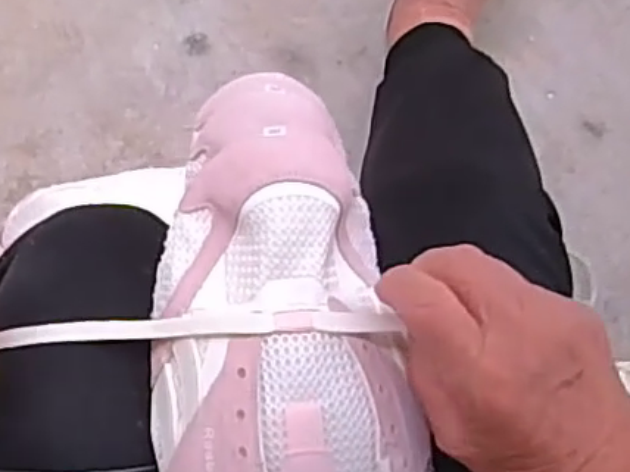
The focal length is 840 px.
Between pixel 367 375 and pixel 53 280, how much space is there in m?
0.158

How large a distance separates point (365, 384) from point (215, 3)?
0.563 metres

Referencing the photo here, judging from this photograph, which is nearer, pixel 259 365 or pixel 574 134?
pixel 259 365

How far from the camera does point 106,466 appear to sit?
0.365 m

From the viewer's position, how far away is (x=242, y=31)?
0.815 m

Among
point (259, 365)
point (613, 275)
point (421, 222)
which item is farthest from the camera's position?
point (613, 275)

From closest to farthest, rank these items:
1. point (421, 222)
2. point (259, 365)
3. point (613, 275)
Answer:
1. point (259, 365)
2. point (421, 222)
3. point (613, 275)

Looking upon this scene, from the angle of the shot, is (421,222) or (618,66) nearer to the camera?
(421,222)

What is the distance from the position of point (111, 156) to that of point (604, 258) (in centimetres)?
46.9

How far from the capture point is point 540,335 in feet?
1.028

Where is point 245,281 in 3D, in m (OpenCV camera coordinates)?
(-0.030, 0.019, 0.353)

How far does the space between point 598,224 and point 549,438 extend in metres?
0.529

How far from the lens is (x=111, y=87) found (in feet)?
2.632

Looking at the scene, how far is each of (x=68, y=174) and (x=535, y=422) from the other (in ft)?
1.927

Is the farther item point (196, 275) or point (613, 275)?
point (613, 275)

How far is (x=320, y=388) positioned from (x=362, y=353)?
24mm

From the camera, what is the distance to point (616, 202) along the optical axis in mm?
806

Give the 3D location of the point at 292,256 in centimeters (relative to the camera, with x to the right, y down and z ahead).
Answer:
(-1.0, 0.9, 35.4)

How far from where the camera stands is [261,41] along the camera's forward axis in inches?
31.99

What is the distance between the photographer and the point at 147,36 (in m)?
0.810

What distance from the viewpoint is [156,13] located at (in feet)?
2.666

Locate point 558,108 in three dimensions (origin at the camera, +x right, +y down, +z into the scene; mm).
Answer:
(225, -120, 820)

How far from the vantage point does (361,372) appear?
13.86 inches
